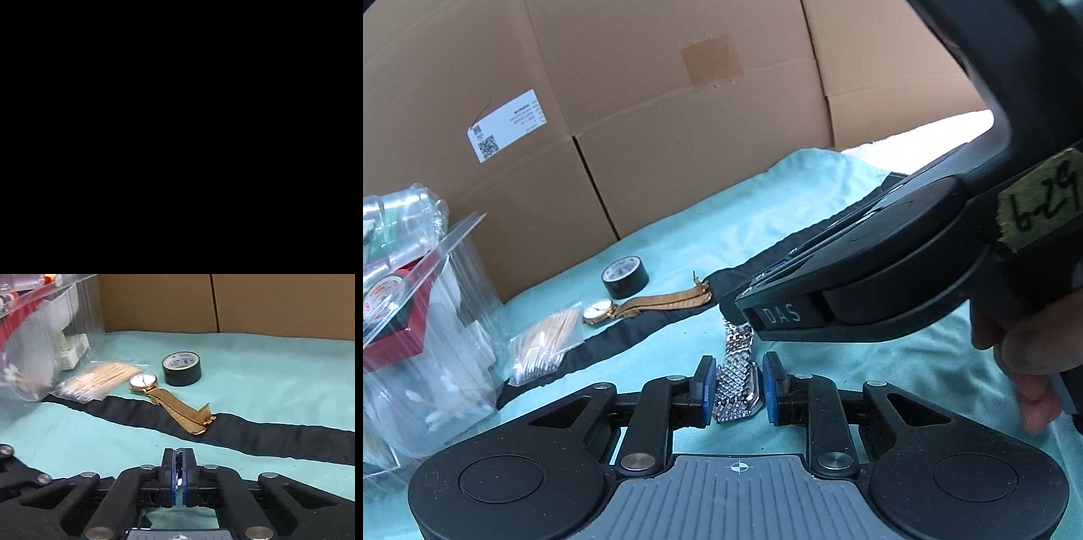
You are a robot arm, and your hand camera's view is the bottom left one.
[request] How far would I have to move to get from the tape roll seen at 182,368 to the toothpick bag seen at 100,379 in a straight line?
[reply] Approx. 8.8 centimetres.
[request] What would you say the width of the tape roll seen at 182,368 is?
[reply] Approx. 3.7 centimetres.
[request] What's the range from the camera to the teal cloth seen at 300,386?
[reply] Approx. 23.8 centimetres.
